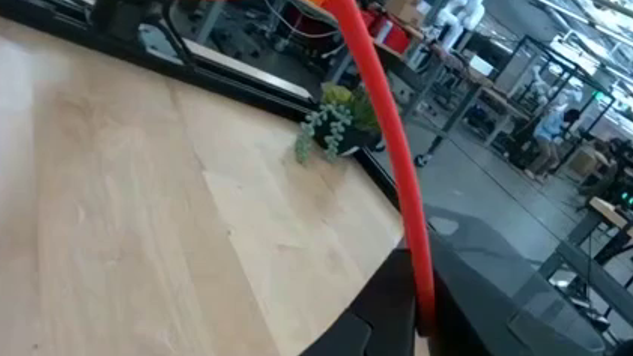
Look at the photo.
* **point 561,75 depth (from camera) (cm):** 467
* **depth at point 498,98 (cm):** 484
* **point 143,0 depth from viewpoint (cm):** 58
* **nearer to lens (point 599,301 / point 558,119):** point 599,301
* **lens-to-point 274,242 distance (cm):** 44
